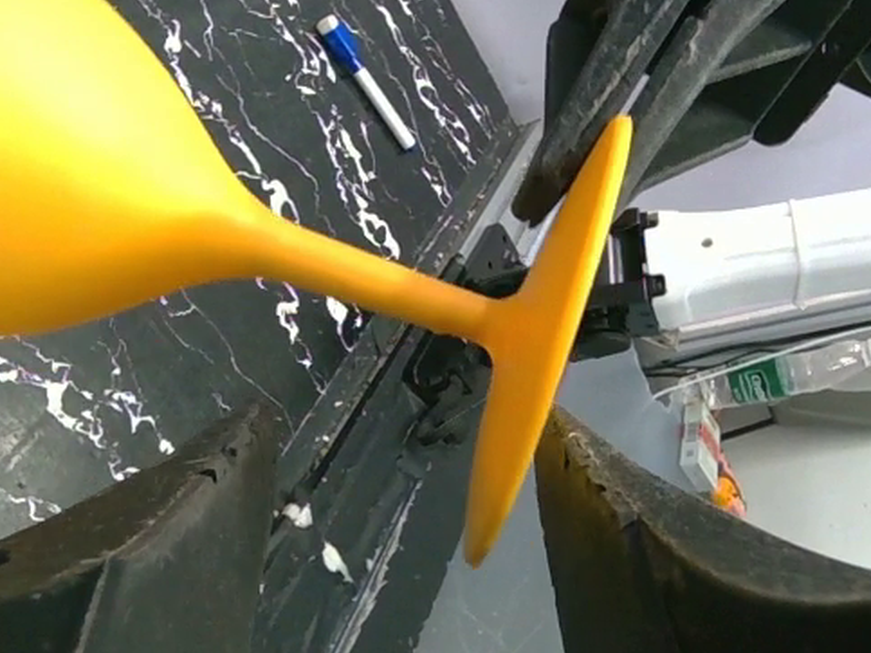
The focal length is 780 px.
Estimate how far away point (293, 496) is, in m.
0.418
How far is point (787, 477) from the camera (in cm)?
288.5
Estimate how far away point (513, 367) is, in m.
0.119
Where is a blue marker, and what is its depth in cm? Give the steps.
Position in the image: (336, 35)
Edge pixels: (323, 20), (415, 143)
Size in the image = √((415 - 323)² + (143 - 20)²) = 154 px
Physical size ≈ 10.8 cm
Depth = focal length · physical size / size in the image = 780 · 10.8 / 154 = 54.7 cm
